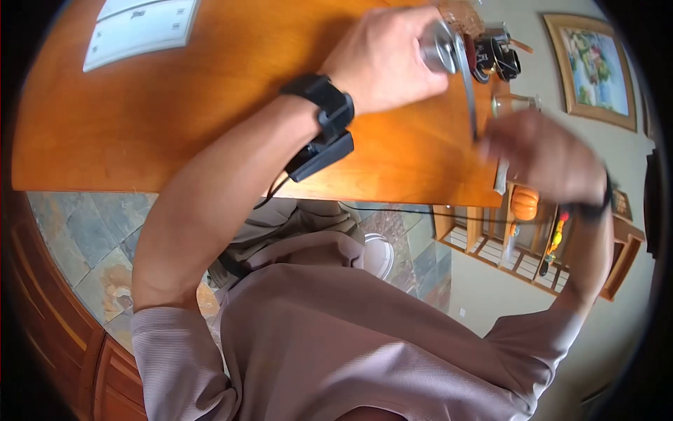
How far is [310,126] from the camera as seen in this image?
0.504ft

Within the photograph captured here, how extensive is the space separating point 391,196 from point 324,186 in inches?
4.19

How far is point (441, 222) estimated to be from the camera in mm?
1546

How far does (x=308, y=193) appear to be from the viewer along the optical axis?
9.29 inches

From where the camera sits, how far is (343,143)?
199 mm

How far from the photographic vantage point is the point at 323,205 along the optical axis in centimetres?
45.5

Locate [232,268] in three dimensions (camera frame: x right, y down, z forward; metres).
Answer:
(-0.168, 0.109, 0.328)

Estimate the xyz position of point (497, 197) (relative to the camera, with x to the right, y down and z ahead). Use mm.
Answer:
(508, -19, 517)

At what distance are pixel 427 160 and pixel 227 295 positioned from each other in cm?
40.9

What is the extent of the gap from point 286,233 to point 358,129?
0.228m

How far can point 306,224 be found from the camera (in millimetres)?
412

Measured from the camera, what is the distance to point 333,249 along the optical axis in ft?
1.354

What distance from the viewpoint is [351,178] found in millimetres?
258

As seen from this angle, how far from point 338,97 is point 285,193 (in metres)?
0.116

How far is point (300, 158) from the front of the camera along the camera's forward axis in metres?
0.189

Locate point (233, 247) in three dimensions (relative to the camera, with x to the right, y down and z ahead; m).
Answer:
(-0.165, 0.073, 0.334)

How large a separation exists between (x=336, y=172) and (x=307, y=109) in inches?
4.35
